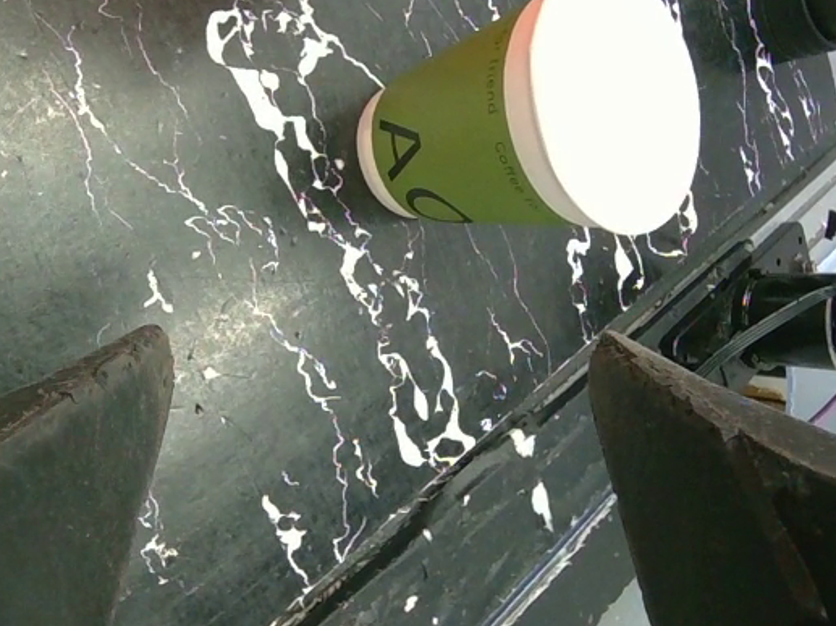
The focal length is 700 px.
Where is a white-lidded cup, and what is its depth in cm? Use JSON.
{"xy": [532, 131], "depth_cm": 20.3}
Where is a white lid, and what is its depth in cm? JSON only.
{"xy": [615, 83], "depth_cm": 21.9}
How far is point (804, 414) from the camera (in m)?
0.53
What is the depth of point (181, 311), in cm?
24.6
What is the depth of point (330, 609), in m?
0.28
